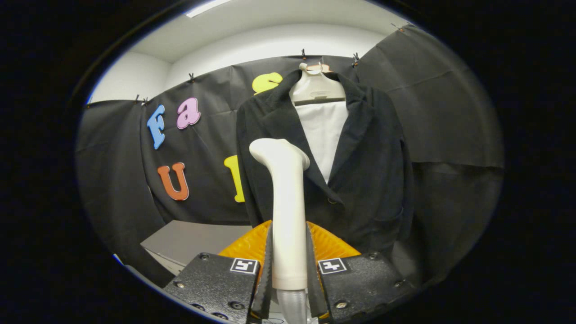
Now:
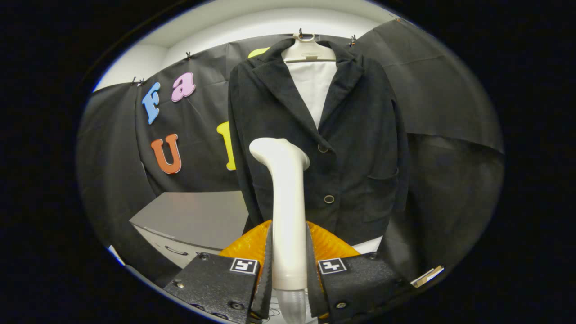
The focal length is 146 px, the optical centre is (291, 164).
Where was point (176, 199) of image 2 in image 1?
[186, 227]
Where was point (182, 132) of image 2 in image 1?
[189, 161]
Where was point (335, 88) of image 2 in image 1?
[347, 139]
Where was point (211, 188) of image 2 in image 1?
[219, 217]
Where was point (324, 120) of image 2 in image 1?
[334, 174]
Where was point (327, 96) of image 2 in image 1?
[338, 148]
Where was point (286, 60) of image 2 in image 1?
[294, 101]
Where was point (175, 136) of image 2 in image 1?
[182, 164]
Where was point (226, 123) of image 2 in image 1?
[233, 157]
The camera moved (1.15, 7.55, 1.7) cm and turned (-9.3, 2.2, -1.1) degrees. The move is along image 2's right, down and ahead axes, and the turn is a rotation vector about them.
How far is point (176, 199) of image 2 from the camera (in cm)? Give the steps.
Same point in image 1: (186, 227)
Lens distortion: too large to triangulate
Depth ≈ 46.1 cm
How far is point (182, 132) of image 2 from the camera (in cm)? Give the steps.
Same point in image 1: (189, 161)
Lens distortion: too large to triangulate
Depth ≈ 68.3 cm
